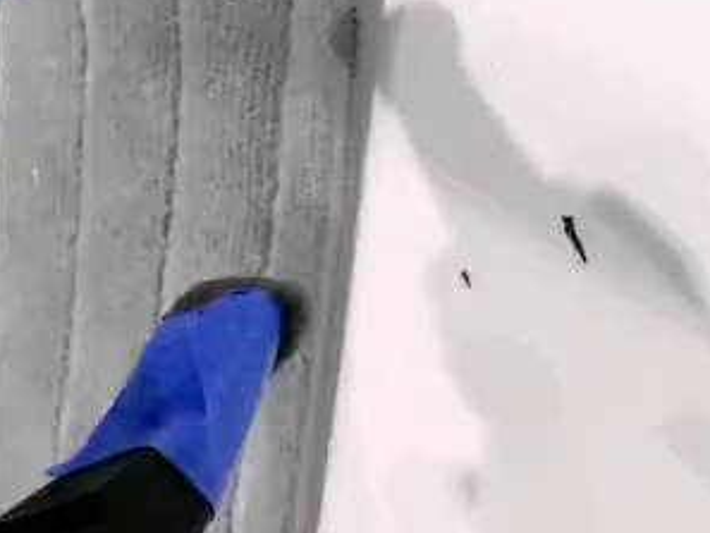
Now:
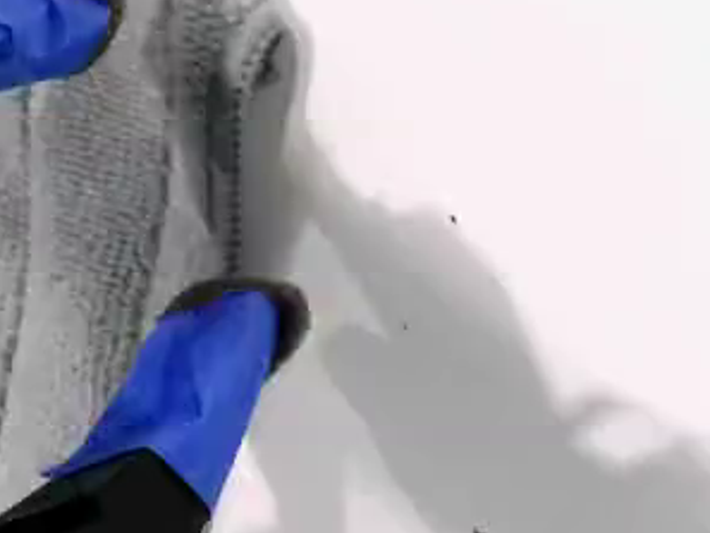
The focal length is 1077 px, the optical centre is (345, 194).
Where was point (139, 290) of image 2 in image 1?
[277, 81]
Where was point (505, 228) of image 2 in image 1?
out of view
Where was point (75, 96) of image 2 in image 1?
out of view
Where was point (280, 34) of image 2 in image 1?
out of view
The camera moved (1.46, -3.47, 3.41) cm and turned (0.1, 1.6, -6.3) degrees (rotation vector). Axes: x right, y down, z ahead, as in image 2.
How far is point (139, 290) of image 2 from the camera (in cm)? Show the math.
Match in image 1: (277, 81)
Lens distortion: small
With the camera's turn undone = (277, 81) rotated by (-0.1, -1.6, 6.3) degrees = (260, 74)
Shift in y = 74 − 290 = -216 px
Pixels from centre = 74 − 194 = -120 px
Depth = (focal length × move down − pixels from centre × move ahead) ÷ shift = (1077 × (-3.47) − (-120) × 3.41) ÷ (-216) = (-3737.19 − (-409.2)) ÷ (-216) = -3327.99 ÷ (-216) = 15.4 cm
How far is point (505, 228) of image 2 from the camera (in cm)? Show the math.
Match in image 1: out of view, so can't triangulate
Depth ≈ 13.1 cm
